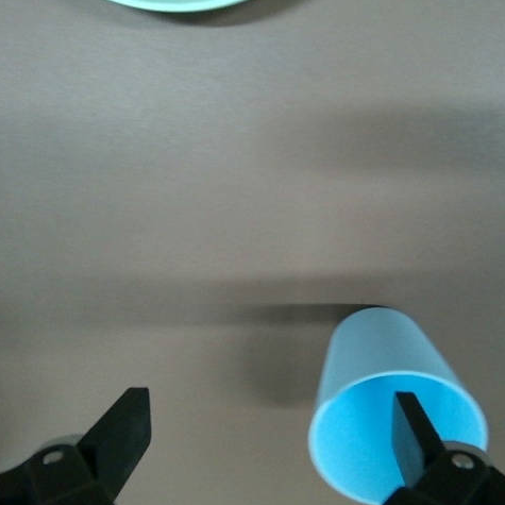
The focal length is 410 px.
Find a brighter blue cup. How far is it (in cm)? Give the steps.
Position in the image: (381, 356)
Opposite edges: (308, 440), (448, 365)
Apparent size = sqrt((448 - 308)**2 + (440 - 365)**2) = 159 px
Real size ~ 7.3 cm
Depth = focal length * real size / apparent size = 410 * 7.3 / 159 = 18.8 cm
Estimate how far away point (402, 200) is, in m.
0.230
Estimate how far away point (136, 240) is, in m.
0.243
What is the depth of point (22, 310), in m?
0.260
